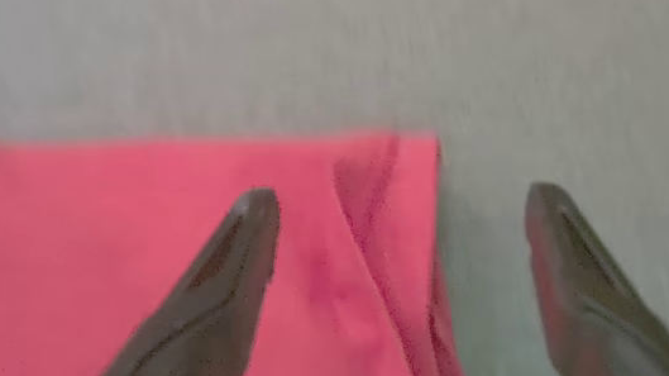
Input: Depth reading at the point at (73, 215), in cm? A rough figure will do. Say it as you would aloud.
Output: Twenty-three centimetres.
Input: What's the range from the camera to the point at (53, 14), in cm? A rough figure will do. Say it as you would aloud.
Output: Twenty-eight centimetres.
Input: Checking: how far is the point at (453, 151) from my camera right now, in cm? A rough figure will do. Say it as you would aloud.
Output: Twenty-two centimetres.
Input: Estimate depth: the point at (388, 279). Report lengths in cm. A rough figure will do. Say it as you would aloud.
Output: Eighteen centimetres.
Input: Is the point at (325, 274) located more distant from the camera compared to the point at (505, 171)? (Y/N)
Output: N.
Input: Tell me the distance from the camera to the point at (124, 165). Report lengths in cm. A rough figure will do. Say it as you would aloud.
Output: Twenty-three centimetres.
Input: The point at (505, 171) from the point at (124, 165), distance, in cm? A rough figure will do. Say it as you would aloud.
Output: Fourteen centimetres.
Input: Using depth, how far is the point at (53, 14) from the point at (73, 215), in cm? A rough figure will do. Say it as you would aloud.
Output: Eleven centimetres.
